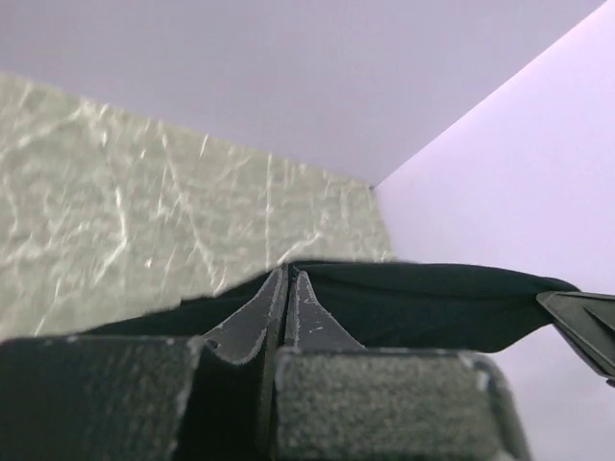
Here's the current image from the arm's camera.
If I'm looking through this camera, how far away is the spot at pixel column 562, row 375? Roughly 67.2 cm
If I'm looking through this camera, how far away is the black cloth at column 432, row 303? Roughly 29.3 cm
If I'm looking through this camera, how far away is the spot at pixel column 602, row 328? Roughly 29.1 cm
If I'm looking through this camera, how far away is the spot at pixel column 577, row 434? Roughly 64.7 cm
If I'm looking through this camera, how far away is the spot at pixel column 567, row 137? Roughly 70.6 cm
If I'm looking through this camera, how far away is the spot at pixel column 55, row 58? Roughly 53.9 cm
